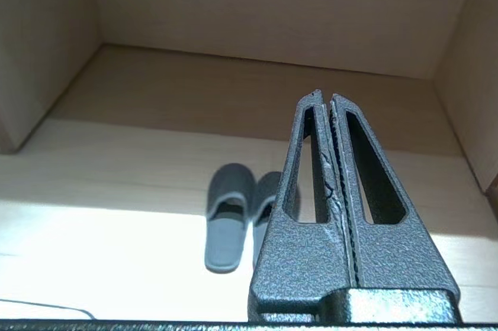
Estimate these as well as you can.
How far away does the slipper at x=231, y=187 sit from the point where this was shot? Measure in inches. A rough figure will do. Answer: about 33 in
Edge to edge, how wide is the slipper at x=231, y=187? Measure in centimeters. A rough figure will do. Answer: about 9 cm
